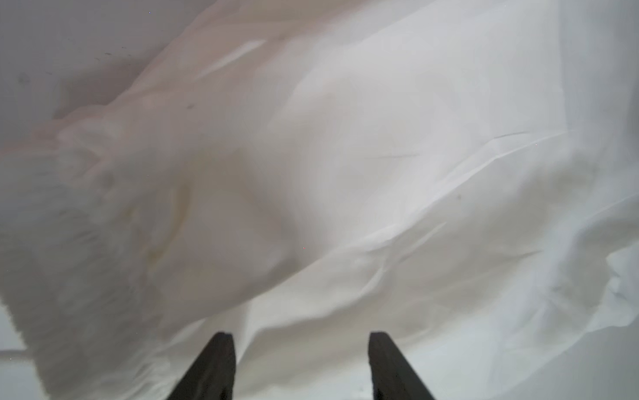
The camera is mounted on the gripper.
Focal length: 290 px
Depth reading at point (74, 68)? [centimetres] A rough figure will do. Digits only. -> 11
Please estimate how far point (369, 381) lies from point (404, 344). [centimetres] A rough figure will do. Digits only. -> 3
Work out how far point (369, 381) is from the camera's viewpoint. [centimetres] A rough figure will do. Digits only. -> 19
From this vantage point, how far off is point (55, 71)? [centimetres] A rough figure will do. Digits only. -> 11
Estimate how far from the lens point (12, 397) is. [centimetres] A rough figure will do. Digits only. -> 12
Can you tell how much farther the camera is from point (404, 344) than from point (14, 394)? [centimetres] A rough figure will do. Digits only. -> 7
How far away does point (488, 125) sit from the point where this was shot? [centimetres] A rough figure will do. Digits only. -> 16
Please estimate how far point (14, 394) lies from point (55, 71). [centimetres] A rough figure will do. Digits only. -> 13
